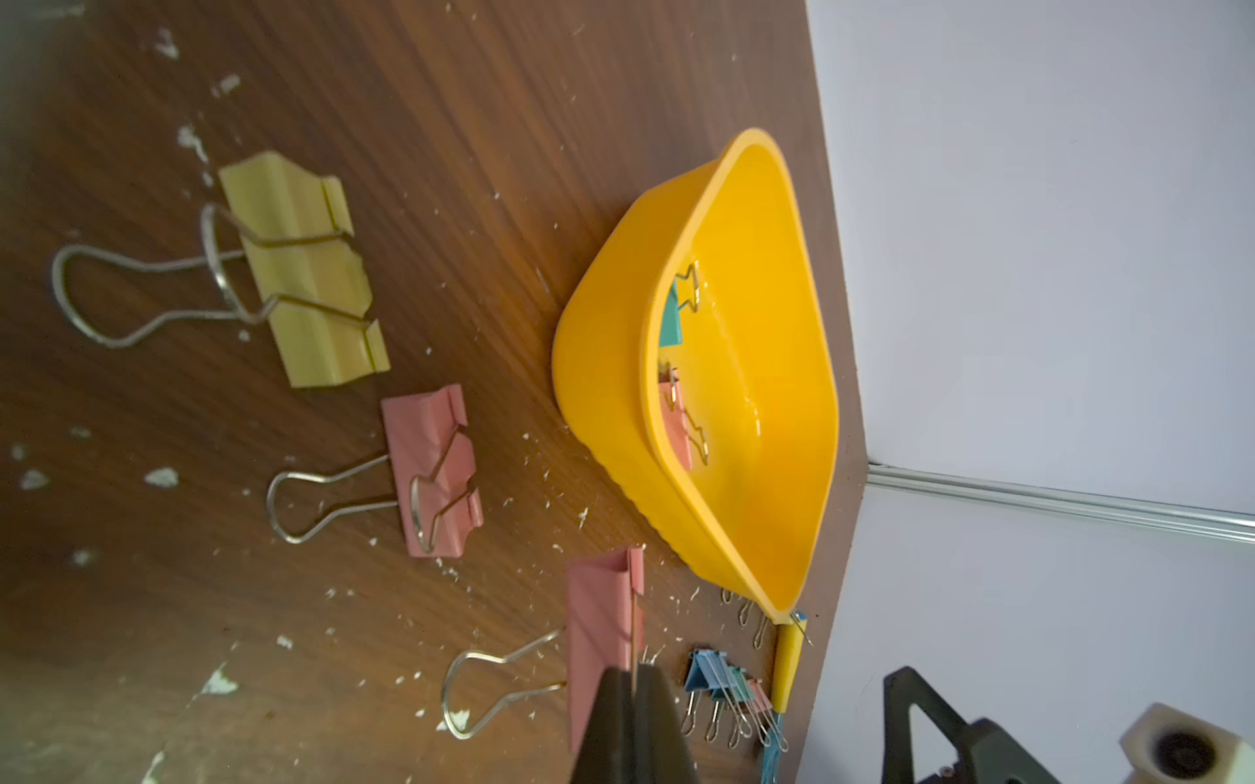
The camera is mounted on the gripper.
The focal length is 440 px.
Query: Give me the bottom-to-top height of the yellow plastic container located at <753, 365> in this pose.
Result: Approx. 7cm.
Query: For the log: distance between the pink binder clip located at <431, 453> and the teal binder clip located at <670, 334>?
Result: Approx. 14cm.
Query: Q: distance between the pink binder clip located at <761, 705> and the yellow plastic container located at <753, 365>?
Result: Approx. 32cm.
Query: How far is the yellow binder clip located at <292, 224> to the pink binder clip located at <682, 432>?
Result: Approx. 20cm.
